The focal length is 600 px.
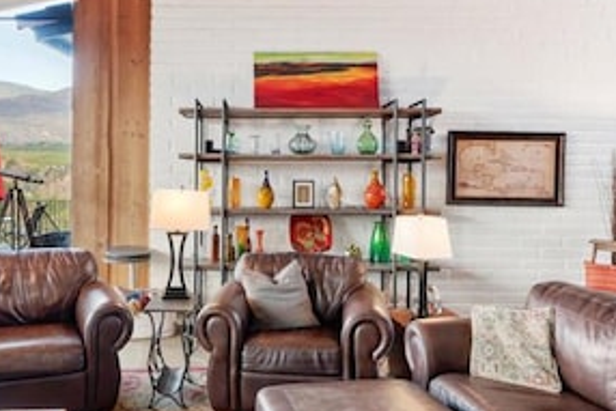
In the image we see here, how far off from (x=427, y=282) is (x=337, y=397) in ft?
8.62

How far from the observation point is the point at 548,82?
4907mm

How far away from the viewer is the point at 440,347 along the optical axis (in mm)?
2781

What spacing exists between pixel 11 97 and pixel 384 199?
3232 mm

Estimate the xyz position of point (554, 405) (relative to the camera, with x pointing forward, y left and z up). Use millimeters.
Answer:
(2412, -922, -755)

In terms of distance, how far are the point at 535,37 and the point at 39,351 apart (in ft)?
13.9

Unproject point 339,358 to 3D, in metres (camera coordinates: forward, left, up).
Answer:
(3.15, -0.15, -0.78)

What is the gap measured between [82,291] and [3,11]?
2522 millimetres

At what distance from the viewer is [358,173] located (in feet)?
15.6

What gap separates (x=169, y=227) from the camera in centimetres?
338

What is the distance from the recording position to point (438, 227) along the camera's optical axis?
3.46 m

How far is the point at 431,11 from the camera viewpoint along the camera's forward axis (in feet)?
15.7

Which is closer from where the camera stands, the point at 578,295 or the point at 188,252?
the point at 578,295

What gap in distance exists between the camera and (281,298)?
339cm

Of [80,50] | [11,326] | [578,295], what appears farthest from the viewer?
[80,50]

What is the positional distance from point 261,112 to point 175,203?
1.38 metres

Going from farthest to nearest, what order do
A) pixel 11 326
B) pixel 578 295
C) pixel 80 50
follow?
pixel 80 50 → pixel 11 326 → pixel 578 295

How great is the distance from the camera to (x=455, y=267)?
491 centimetres

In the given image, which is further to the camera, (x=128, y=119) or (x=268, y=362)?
(x=128, y=119)

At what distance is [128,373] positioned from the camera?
12.4 ft

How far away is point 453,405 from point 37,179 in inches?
149

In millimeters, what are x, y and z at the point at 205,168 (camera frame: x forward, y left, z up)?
(4613, 817, 292)
